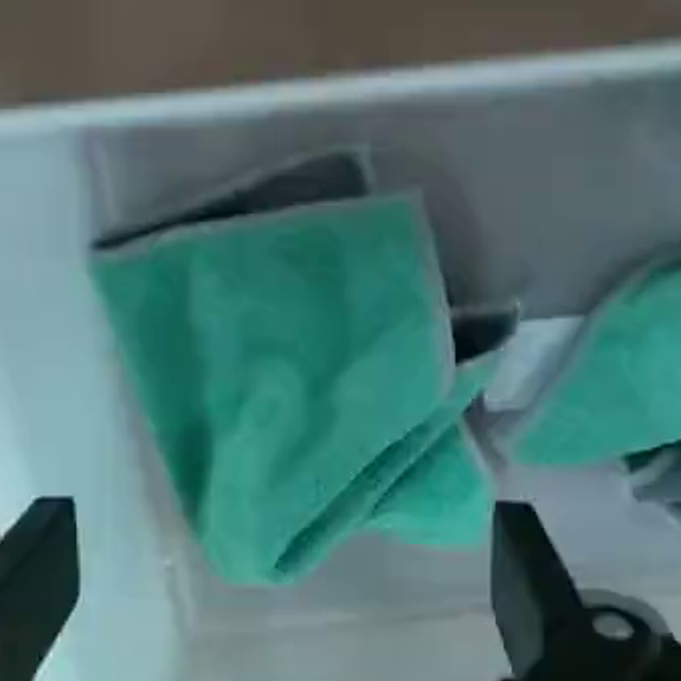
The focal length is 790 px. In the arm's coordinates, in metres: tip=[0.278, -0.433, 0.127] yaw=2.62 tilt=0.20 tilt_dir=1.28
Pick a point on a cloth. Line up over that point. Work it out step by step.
Cloth: pixel (289, 345)
Where the gripper would land: (294, 327)
Gap right in the image ≈ -0.001 m
Gap up in the image ≈ -0.005 m
Image right, in the arm's axes = (cos(yaw), sin(yaw)) = (cos(2.62), sin(2.62)) = (-0.867, 0.498)
Image up, in the arm's axes = (-sin(yaw), cos(yaw)) = (-0.498, -0.867)
Move = gap right × image right + gap up × image up = -0.001 × (-0.867, 0.498) + (-0.005) × (-0.498, -0.867) = (0.003, 0.004) m
Target = tip + move = (0.278, -0.433) + (0.003, 0.004) = (0.281, -0.429) m
Distance to move = √(0.003² + 0.004²) = 0.005 m
Lined up to begin with (within 0.02 m)? 0.005 < 0.02, so yes
